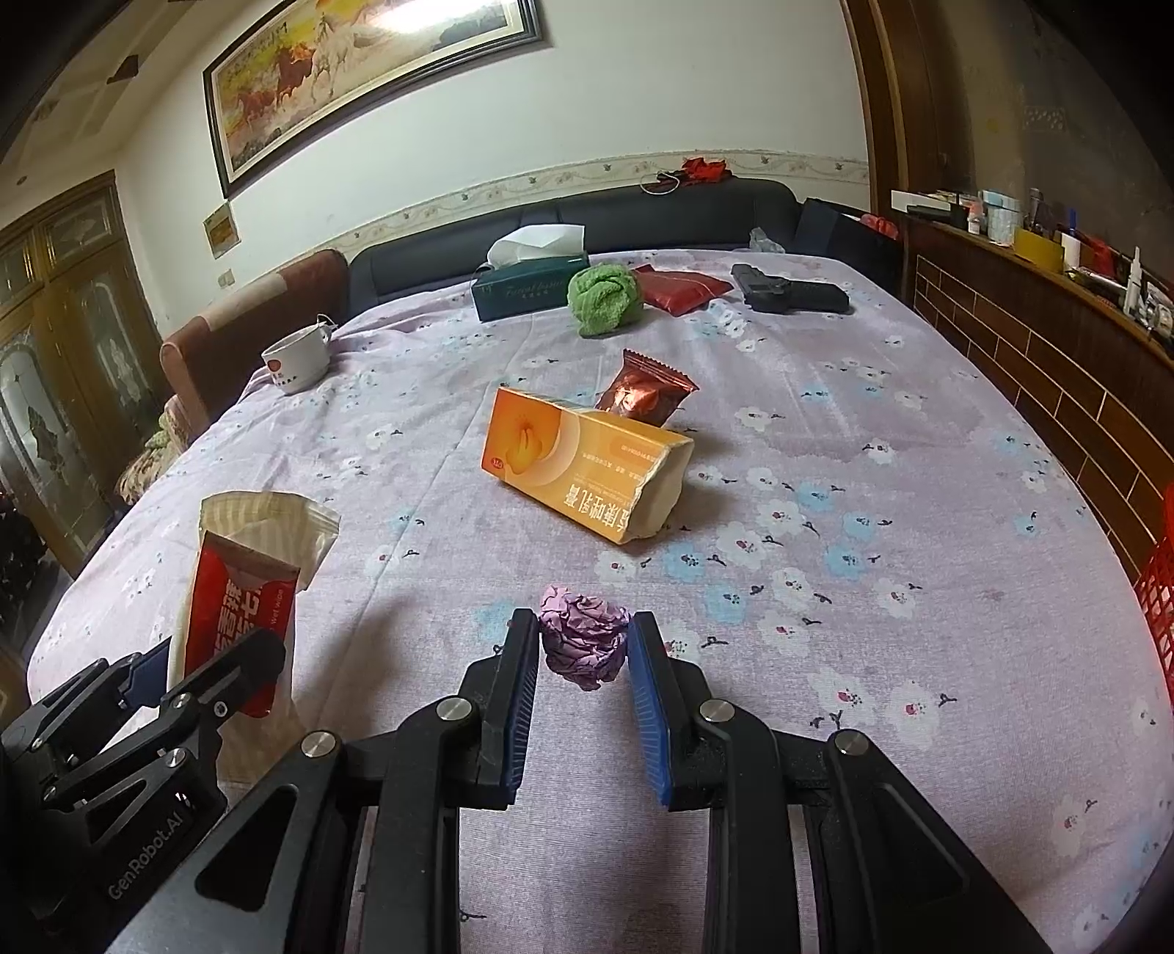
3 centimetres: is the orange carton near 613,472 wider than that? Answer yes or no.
Yes.
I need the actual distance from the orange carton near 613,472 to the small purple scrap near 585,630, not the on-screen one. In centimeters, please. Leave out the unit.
8.6
